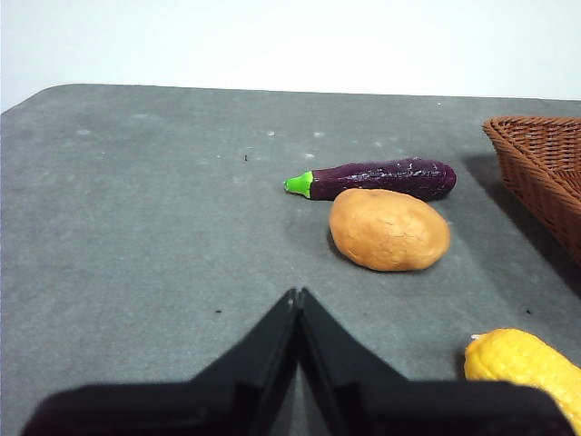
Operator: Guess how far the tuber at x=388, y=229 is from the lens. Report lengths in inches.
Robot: approx. 11.7 inches
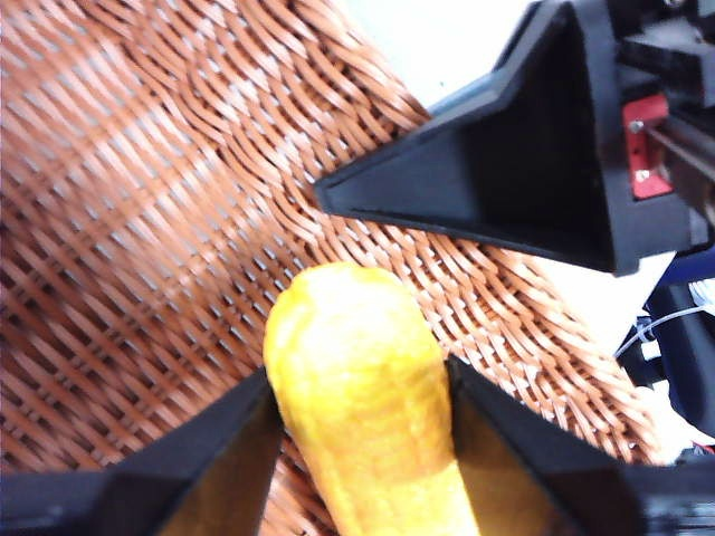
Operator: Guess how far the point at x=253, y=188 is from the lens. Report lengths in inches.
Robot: approx. 7.6 inches
